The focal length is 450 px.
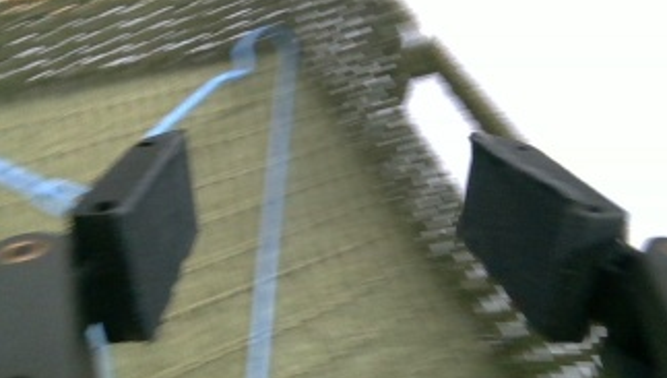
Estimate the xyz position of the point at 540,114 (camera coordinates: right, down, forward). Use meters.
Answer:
(0.173, -0.062, 0.391)

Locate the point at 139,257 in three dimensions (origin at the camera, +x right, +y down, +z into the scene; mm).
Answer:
(-35, 12, 79)

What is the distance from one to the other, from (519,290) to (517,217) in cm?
1.5

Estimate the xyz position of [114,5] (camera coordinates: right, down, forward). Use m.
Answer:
(-0.139, -0.117, 0.279)

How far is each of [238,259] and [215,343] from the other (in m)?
0.048

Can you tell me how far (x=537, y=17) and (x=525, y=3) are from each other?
0.024 m

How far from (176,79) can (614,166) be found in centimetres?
34.6

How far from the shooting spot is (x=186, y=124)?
0.949 feet

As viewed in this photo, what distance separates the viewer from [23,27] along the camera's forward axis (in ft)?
0.853

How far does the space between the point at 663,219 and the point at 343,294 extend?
267 millimetres

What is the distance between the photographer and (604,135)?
394 mm

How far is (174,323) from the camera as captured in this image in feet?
0.712

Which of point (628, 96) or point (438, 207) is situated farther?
point (628, 96)

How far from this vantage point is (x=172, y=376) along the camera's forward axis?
7.99 inches

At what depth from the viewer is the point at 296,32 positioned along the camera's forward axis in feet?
1.104

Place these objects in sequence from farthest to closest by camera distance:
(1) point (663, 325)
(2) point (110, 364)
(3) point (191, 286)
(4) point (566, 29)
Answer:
(4) point (566, 29), (3) point (191, 286), (2) point (110, 364), (1) point (663, 325)

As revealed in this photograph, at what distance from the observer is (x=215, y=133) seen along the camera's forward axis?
0.291 metres

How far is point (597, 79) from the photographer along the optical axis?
439mm

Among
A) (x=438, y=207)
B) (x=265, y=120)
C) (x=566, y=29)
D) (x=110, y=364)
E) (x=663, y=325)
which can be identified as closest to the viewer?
(x=663, y=325)

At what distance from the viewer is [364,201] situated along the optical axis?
0.286 m

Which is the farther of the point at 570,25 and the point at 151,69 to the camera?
the point at 570,25

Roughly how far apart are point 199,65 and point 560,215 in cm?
29.0

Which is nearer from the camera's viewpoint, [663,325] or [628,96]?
[663,325]
